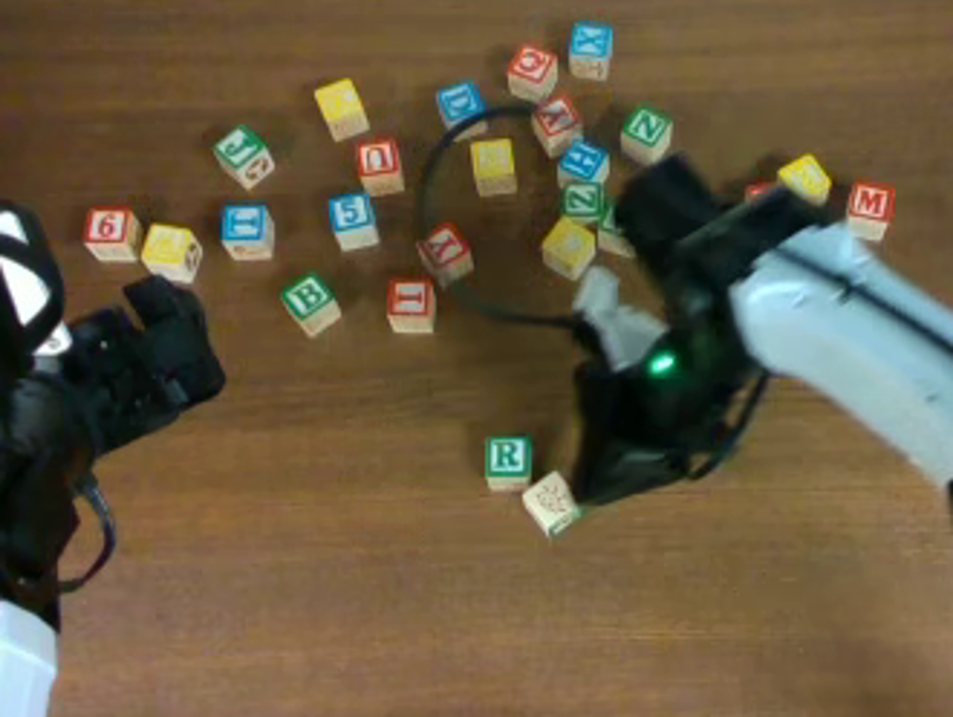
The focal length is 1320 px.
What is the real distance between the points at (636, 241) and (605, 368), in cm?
8.0
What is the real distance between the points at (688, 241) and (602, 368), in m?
0.139
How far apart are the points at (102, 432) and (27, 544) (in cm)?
14.6
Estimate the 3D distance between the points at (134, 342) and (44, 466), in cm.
13.5
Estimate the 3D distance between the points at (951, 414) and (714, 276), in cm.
17.6
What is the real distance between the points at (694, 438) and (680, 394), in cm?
3.9
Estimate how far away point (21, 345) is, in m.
0.554
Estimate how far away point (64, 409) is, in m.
0.593
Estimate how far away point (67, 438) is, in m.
0.581
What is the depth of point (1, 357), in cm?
54.1
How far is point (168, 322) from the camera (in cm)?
66.1
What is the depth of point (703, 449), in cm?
79.3
